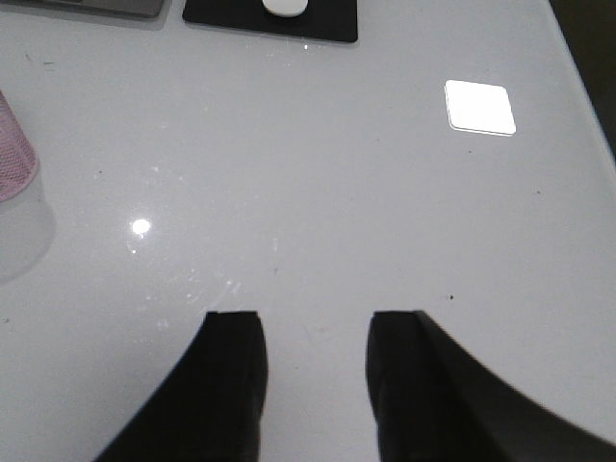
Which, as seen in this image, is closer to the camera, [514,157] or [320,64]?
[514,157]

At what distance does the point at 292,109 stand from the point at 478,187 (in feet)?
0.68

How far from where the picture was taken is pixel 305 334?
1.212 ft

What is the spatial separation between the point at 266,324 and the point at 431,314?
0.14 m

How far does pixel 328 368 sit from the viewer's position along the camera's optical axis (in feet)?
1.17

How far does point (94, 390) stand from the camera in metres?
0.33

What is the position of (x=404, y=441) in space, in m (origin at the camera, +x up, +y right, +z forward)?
(-0.036, 0.016, 0.077)

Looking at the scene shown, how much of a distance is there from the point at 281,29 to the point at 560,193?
359 millimetres

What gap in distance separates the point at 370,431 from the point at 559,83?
1.555 ft

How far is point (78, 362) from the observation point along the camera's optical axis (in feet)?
1.11

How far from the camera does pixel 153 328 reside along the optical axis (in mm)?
358

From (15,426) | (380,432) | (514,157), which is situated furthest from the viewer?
(514,157)

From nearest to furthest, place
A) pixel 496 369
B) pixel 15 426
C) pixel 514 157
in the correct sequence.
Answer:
pixel 15 426 < pixel 496 369 < pixel 514 157

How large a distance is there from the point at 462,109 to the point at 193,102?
0.961 feet

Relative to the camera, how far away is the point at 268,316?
374mm

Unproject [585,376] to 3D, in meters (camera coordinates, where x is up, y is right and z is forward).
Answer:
(-0.124, 0.223, 0.379)

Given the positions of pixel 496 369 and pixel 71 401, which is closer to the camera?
pixel 71 401

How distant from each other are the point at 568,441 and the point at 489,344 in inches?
13.54

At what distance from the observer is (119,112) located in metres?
0.47

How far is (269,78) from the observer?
0.52m

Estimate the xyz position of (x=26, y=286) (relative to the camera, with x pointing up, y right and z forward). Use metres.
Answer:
(-0.051, -0.212, 0.364)

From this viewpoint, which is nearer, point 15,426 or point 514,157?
point 15,426

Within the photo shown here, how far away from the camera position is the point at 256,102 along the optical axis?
499 millimetres
